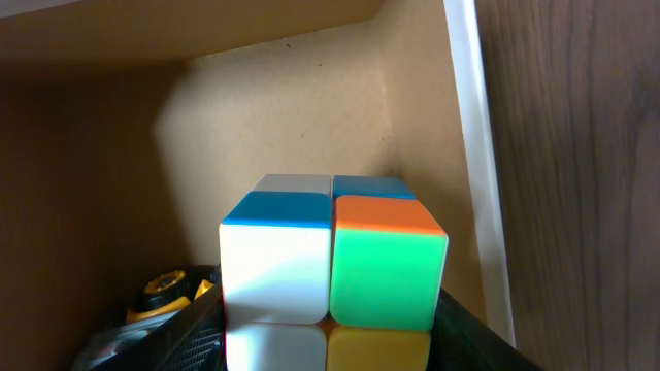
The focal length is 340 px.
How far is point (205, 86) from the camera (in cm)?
18.3
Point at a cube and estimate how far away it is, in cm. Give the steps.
Pixel: (390, 237)
Edges: (333, 260), (442, 266)
Size in pixels = √((442 − 333)² + (266 − 260)²) = 109 px
True size ≈ 2.5 cm
Distance from the camera = focal length × true size / size in pixels = 340 × 2.5 / 109 = 7.8 cm
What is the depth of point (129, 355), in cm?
6.0
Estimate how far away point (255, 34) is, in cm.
15.9
